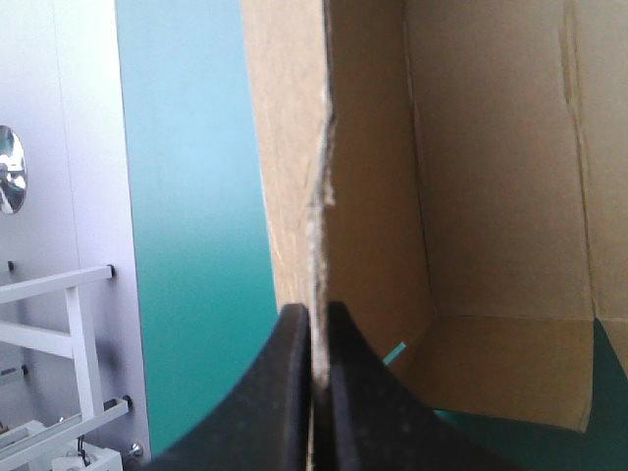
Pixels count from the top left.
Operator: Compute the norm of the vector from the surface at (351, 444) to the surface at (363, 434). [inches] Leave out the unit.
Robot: 0.1
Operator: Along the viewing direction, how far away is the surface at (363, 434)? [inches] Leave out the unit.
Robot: 2.6
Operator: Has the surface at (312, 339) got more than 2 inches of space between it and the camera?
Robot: yes
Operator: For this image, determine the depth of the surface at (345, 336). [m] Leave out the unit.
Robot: 0.097
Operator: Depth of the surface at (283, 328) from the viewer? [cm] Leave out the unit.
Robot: 10.1
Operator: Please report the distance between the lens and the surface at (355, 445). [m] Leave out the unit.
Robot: 0.063
